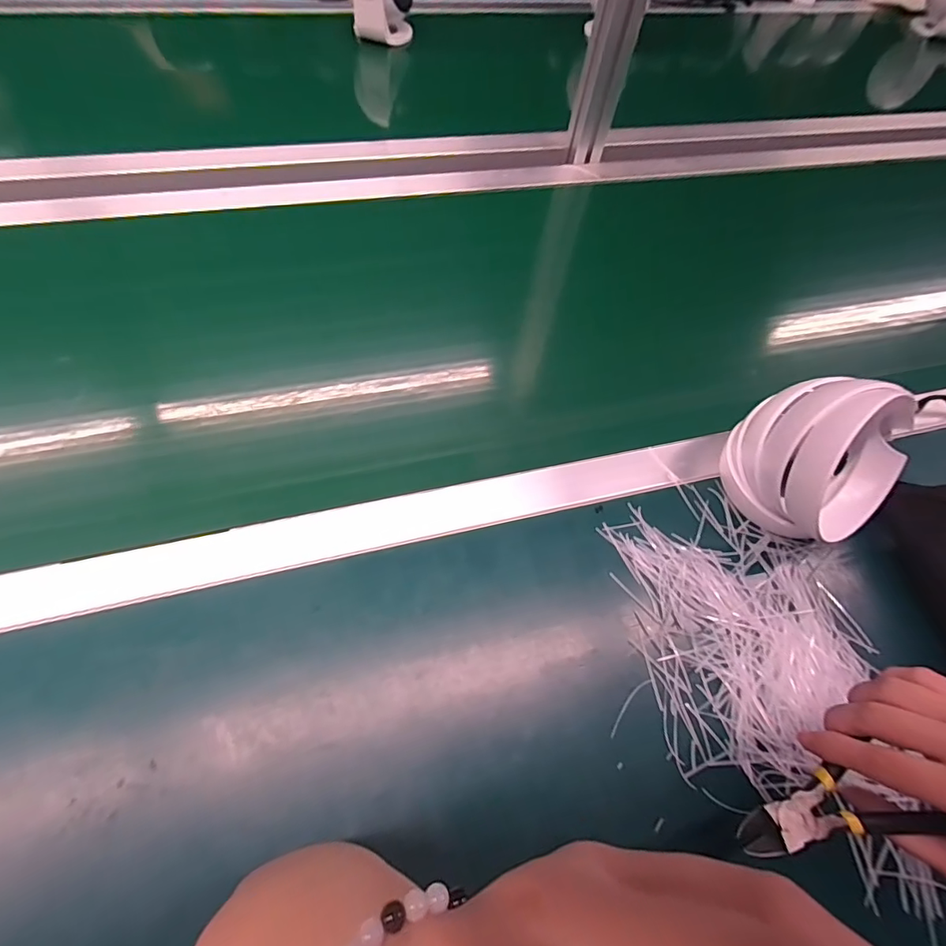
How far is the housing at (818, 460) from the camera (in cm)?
37.7
